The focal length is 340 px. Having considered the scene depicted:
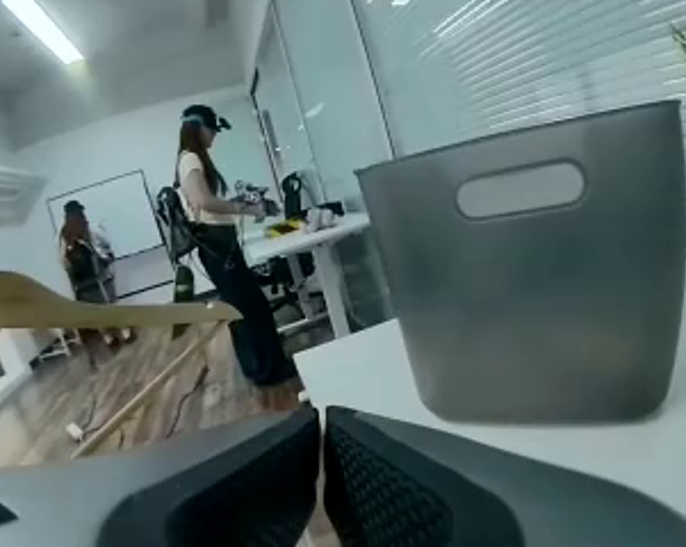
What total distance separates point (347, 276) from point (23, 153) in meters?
4.065

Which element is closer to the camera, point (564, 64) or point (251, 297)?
point (564, 64)

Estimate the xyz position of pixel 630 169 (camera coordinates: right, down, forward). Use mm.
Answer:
(178, -59, 173)

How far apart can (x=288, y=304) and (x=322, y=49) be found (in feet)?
6.486

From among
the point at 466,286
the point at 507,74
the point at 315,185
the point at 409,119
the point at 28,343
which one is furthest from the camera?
the point at 28,343

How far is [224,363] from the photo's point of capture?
2.321 m

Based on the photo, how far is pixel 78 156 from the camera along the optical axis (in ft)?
10.564

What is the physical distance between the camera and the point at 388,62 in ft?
3.515

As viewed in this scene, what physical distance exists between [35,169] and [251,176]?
2.649 m

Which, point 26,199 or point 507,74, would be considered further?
point 26,199

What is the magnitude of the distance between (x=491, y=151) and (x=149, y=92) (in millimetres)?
4541

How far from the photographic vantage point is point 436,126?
0.979 m

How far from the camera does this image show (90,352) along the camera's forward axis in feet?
10.209

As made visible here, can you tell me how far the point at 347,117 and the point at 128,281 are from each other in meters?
3.164

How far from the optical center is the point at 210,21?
11.369 feet

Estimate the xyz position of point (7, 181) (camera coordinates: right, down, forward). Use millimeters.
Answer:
(-3441, -854, 2568)

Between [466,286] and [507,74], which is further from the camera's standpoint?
[507,74]

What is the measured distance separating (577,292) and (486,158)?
0.370 feet

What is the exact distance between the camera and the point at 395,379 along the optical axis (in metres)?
0.403

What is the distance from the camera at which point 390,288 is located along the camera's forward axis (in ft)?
0.939

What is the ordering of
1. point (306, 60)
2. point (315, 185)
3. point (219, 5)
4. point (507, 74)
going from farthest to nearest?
point (219, 5), point (315, 185), point (306, 60), point (507, 74)

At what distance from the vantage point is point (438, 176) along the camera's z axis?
228mm

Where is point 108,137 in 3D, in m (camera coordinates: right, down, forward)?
(-2.748, -1.533, 3.324)
